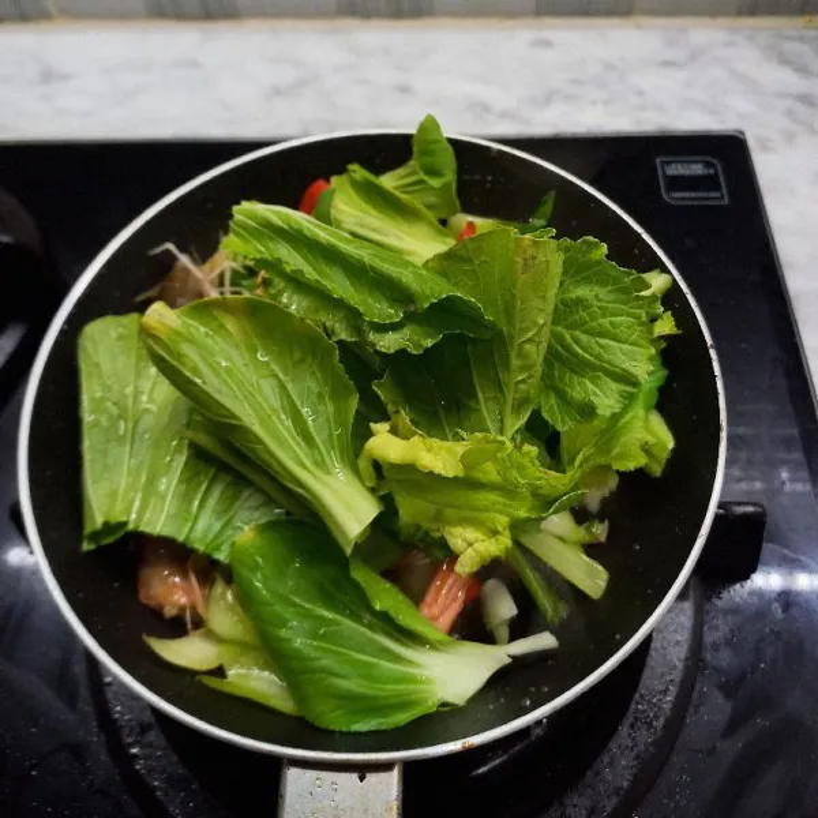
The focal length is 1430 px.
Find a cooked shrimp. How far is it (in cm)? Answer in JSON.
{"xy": [171, 580], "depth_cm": 54.8}
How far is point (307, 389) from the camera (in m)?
0.517
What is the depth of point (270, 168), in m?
0.617
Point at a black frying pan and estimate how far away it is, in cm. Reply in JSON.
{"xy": [635, 503], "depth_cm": 56.2}
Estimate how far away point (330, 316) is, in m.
0.518
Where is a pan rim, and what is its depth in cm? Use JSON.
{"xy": [295, 750], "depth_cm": 48.1}
